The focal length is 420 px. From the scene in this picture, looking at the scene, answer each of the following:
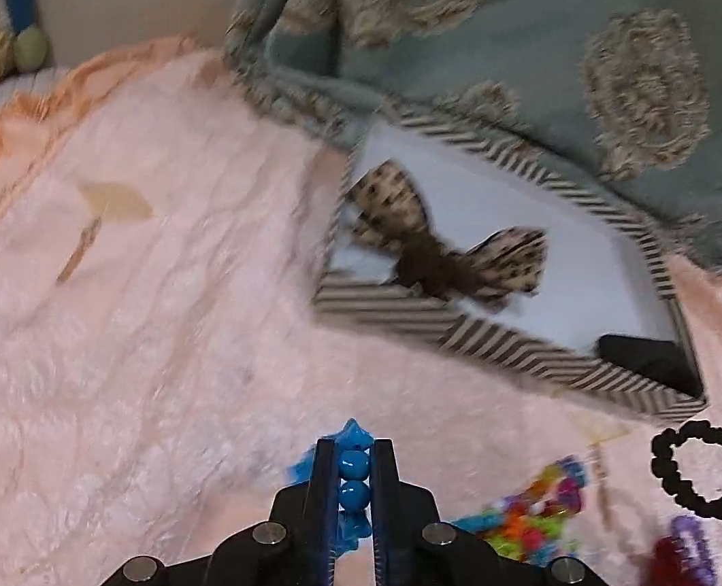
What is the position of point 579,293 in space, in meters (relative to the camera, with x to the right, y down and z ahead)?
(0.188, -0.004, 0.327)

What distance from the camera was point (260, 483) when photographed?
163mm

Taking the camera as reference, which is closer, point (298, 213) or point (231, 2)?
point (298, 213)

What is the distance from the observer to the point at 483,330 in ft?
0.745

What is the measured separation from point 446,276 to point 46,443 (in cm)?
23.7

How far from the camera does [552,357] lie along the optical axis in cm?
23.4

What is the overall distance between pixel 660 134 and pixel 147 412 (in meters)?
0.570

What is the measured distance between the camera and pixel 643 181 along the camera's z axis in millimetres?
418

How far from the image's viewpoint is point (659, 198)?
16.70 inches

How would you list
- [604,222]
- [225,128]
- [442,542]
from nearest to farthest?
[442,542], [225,128], [604,222]

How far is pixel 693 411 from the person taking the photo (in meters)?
0.252

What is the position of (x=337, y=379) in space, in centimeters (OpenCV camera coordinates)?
(-1.2, 4.4, 21.0)

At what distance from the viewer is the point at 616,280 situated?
363 mm

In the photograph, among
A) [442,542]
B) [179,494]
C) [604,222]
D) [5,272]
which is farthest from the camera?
[604,222]

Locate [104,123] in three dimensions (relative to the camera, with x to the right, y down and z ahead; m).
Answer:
(-0.223, -0.157, 0.298)

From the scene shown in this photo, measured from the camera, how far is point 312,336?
22.2 centimetres

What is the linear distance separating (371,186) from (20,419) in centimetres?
24.1

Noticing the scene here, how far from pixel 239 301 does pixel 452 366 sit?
0.412 feet

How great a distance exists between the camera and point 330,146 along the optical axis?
36.4 centimetres

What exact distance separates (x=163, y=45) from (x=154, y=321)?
1.429 feet

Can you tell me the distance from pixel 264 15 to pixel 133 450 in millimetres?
417

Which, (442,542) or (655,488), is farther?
(655,488)

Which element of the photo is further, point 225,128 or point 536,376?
point 225,128
